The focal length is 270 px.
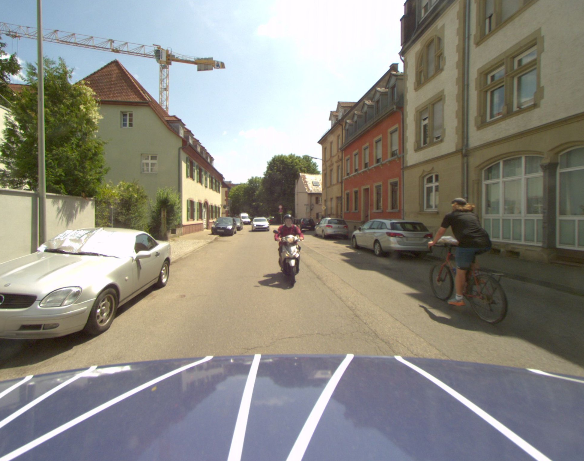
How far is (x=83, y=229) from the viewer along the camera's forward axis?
7577 mm

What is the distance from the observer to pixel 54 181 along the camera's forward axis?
6431mm

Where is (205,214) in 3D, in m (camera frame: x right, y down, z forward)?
(-9.43, -1.75, 28.11)

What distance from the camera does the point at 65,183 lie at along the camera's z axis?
6640 millimetres

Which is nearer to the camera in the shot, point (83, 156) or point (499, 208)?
point (83, 156)

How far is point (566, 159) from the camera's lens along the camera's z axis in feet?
30.0

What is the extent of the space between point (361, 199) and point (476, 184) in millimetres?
11761

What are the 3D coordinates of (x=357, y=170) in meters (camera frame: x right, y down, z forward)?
(5.51, -5.37, 24.95)

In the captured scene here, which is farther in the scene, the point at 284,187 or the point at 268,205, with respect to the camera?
the point at 268,205

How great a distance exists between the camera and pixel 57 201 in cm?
646

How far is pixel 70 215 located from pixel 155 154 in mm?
13222

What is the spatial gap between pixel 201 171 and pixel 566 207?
23986 mm

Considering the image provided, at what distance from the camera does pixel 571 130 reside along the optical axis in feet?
27.8

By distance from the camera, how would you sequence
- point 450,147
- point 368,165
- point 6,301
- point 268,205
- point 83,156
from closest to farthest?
point 6,301, point 83,156, point 450,147, point 368,165, point 268,205

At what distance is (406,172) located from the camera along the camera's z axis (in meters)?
16.2

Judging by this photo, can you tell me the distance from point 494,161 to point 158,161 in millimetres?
18983

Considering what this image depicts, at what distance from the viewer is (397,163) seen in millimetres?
17538

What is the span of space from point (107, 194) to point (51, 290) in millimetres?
7456

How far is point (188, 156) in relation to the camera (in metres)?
20.8

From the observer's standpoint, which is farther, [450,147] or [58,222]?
[450,147]

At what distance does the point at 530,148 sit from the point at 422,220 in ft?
19.2

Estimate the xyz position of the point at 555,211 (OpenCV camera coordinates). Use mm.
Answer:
(7668, -593, 9184)

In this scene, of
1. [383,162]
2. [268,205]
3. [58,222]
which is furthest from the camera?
[268,205]
